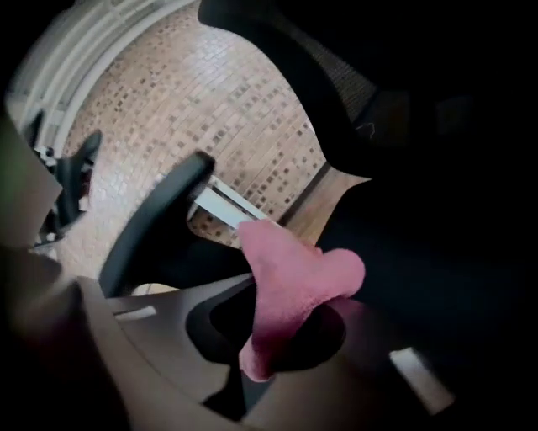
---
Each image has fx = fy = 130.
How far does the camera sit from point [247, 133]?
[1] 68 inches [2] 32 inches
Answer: 2
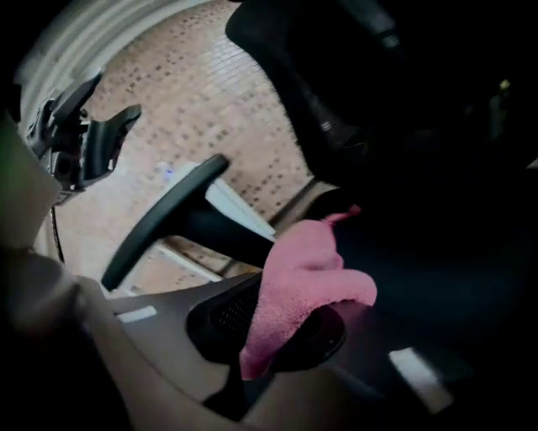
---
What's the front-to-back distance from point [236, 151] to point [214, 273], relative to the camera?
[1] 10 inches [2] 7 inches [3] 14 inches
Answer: 1
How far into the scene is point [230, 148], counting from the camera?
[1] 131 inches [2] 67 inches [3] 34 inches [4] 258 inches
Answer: 3
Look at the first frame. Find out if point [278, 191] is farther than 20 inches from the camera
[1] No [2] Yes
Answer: 2
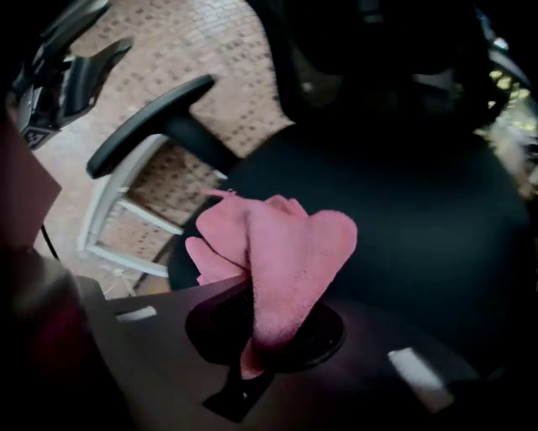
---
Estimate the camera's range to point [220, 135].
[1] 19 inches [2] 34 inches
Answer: 2
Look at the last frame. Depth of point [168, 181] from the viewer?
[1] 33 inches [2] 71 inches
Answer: 1
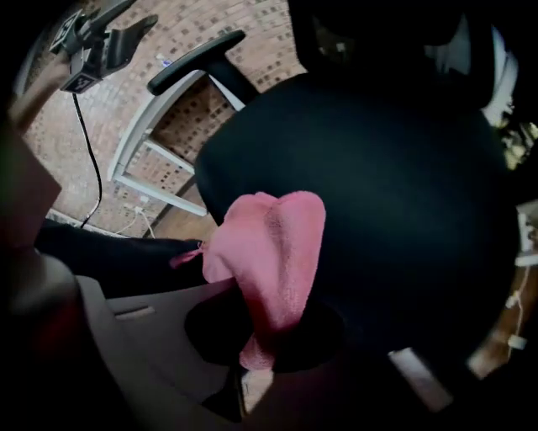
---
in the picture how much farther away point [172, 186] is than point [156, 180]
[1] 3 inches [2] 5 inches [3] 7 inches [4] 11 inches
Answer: 3
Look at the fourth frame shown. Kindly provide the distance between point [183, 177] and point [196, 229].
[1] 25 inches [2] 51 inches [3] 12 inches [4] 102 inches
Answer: 1
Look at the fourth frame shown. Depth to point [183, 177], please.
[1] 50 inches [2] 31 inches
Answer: 1
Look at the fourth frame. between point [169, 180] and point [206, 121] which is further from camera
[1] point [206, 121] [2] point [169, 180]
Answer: 2
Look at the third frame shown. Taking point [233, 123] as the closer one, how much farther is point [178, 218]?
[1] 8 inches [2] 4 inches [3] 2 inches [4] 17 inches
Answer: 1
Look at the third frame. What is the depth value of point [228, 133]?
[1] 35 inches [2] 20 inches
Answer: 1
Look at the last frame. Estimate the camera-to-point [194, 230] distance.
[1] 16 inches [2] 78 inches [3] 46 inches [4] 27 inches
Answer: 3
